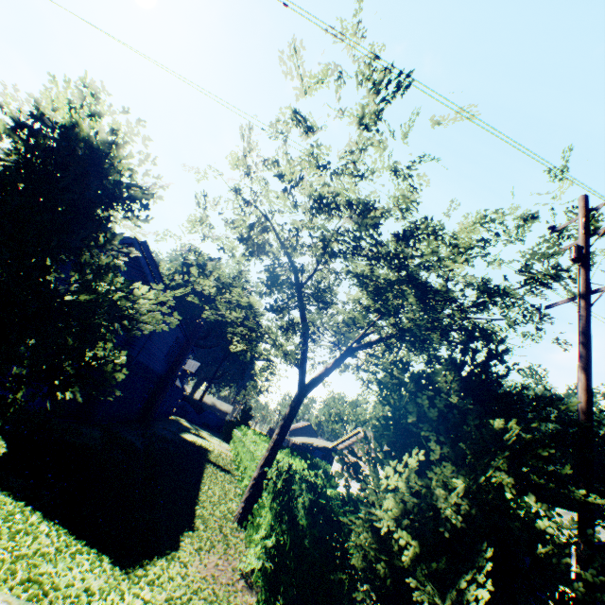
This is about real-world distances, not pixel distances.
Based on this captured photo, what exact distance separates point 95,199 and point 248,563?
381 inches

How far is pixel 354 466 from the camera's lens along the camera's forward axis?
529 centimetres

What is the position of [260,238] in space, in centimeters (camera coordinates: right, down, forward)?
(-199, -302, 1433)

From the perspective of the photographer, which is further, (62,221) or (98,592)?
(98,592)

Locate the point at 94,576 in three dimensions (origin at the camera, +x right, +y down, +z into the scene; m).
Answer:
(-4.23, 5.55, 6.13)

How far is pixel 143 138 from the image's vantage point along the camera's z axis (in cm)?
402

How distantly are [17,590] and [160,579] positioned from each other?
9.12 ft

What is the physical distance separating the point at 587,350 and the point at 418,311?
432cm

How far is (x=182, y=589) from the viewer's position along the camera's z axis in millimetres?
6934

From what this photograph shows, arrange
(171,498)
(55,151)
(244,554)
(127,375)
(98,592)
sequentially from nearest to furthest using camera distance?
(55,151), (98,592), (244,554), (171,498), (127,375)

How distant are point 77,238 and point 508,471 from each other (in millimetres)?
7136

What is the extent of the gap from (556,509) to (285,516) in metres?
28.7

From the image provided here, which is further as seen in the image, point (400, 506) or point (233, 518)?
point (233, 518)

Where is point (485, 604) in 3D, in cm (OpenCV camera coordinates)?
(192, 318, 318)

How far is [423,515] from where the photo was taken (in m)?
3.86

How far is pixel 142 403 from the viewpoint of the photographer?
2181 cm

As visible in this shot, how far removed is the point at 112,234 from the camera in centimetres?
506

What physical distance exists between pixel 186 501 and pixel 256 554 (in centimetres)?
328

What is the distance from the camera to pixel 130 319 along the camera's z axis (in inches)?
202

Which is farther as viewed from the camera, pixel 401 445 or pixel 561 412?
pixel 561 412

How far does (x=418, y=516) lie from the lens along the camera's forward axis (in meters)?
3.73

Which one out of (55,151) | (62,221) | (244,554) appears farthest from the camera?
(244,554)

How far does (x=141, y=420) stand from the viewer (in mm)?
22391
